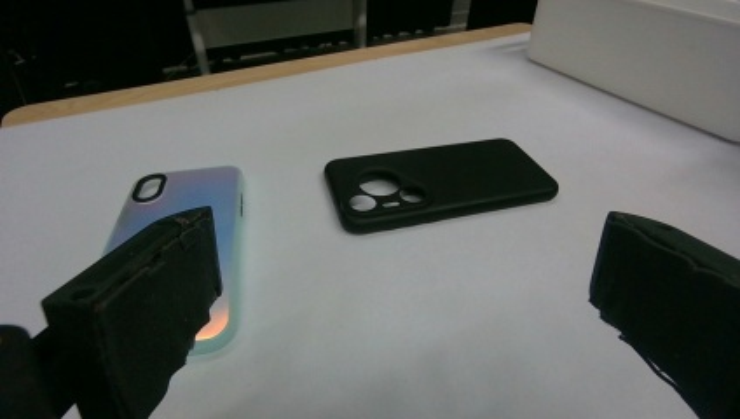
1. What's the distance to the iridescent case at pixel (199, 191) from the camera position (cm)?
Approx. 25.6 cm
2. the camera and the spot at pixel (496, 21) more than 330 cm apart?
No
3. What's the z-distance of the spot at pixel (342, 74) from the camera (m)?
Approx. 0.445 m
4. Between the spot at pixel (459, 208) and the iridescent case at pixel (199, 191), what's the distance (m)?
Approx. 0.176 m
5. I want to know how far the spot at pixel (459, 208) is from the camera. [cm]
Approx. 25.7 cm
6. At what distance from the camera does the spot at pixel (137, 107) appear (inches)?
Approx. 14.4 in
